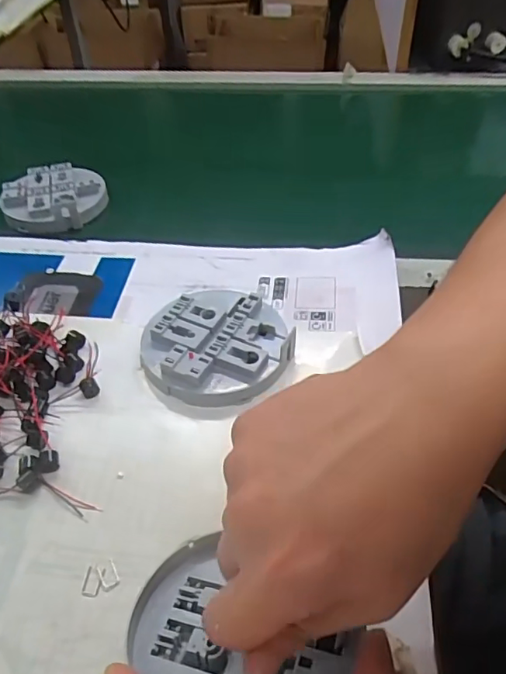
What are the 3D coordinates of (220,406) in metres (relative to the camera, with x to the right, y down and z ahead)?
(-0.022, 0.048, 0.359)

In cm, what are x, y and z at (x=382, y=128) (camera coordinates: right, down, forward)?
(19.0, -30.2, 83.6)

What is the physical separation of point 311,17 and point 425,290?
7.105 feet

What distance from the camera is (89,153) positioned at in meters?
0.953

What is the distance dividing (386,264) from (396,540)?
0.996 ft

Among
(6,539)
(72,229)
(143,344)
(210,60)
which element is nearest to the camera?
(6,539)

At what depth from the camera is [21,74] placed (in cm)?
83.0

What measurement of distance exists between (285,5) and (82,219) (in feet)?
6.809

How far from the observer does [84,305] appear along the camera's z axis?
0.433m

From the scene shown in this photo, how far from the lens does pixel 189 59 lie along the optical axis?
2.241m

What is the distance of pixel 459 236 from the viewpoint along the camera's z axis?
41.72 inches

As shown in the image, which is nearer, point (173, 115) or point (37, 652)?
point (37, 652)

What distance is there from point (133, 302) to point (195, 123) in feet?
1.734

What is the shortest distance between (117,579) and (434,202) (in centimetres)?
90.7

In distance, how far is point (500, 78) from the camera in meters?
0.776

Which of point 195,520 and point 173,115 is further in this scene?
point 173,115

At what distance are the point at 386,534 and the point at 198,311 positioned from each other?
25.2cm

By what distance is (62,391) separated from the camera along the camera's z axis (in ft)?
1.192

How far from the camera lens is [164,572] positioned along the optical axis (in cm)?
25.6

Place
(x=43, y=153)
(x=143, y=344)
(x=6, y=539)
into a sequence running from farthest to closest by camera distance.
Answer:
(x=43, y=153) → (x=143, y=344) → (x=6, y=539)

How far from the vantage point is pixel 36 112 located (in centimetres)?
87.7

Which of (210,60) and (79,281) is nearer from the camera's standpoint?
(79,281)

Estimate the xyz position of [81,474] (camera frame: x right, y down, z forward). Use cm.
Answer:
(-10.5, 8.5, 32.0)
